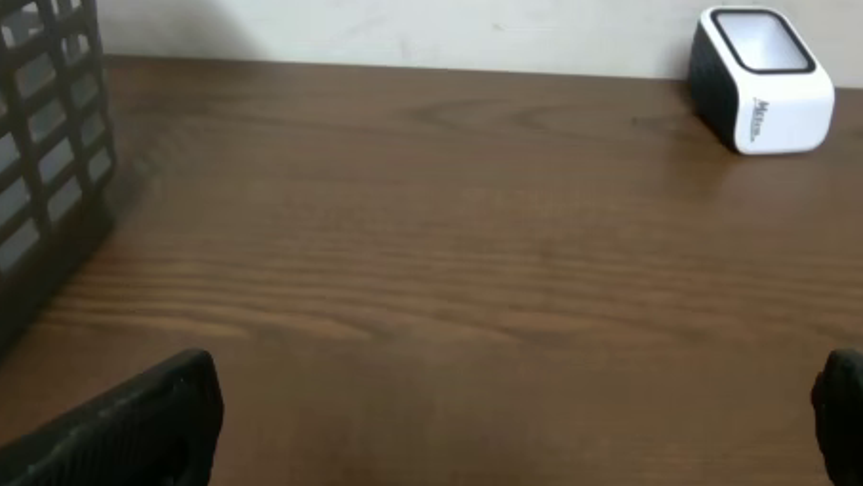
To line the gripper up with the basket at (x=6, y=147), it needs to move 0.230 m left.
The approach-axis offset between the TCP and the basket at (x=6, y=147) is 0.183 m.
